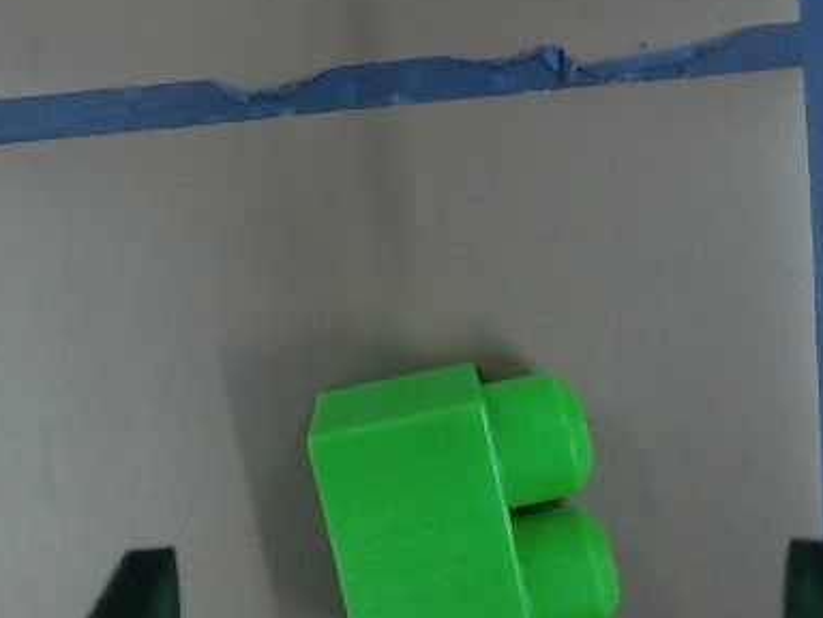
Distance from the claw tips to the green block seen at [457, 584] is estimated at 5 centimeters.
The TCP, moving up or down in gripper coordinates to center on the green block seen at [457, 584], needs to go 3 centimeters down.
